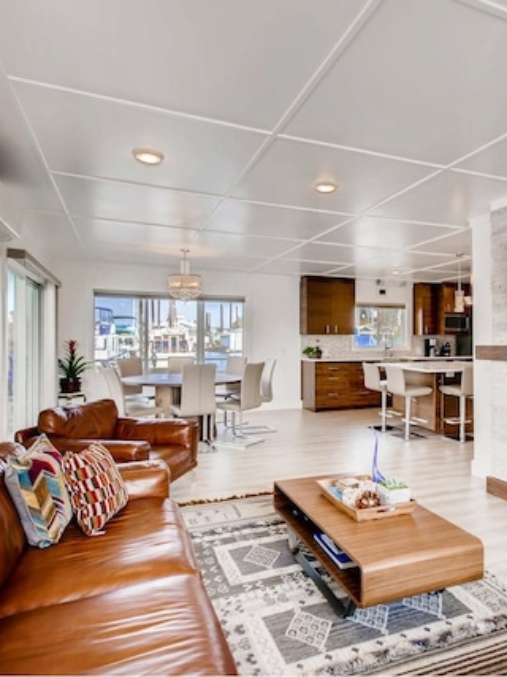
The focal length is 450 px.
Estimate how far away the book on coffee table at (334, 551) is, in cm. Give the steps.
Endpoints: (315, 533), (350, 568)
Real span ≈ 24.5 cm
Apparent span = √((350 − 315)² + (568 − 533)²) = 49 px
Distance from the camera = focal length × real span ÷ apparent span = 450 × 24.5 ÷ 49 = 225.0 cm
